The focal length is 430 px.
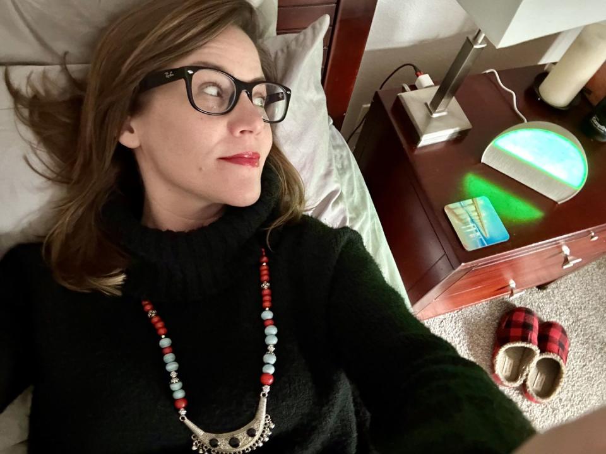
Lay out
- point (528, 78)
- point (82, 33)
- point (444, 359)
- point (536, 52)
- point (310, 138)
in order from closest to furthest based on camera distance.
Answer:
point (444, 359)
point (82, 33)
point (310, 138)
point (528, 78)
point (536, 52)

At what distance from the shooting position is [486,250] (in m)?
0.98

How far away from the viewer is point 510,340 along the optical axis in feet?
4.81

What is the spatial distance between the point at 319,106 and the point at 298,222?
13.0 inches

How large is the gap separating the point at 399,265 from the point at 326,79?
0.59m

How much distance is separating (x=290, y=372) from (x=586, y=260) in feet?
3.80

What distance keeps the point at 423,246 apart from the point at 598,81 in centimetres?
69

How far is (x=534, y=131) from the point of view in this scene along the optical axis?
103 cm

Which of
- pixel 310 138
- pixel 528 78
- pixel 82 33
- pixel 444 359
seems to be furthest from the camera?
pixel 528 78

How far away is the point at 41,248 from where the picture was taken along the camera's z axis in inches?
34.2

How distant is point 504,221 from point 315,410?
24.8 inches

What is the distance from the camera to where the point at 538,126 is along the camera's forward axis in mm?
1034

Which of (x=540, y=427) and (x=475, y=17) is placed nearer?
(x=475, y=17)

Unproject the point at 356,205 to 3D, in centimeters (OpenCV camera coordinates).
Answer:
(14, -6, 114)

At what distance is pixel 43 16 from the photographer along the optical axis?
788 mm

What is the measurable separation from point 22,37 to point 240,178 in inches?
20.4

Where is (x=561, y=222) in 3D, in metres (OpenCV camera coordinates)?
(0.62, -0.01, 1.03)

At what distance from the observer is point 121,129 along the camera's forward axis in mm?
783

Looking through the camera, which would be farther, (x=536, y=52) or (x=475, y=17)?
(x=536, y=52)

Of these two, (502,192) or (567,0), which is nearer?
(567,0)

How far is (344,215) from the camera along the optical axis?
1066mm

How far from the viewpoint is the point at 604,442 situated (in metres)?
0.33

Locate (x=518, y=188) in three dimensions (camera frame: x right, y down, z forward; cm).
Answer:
(54, -10, 107)
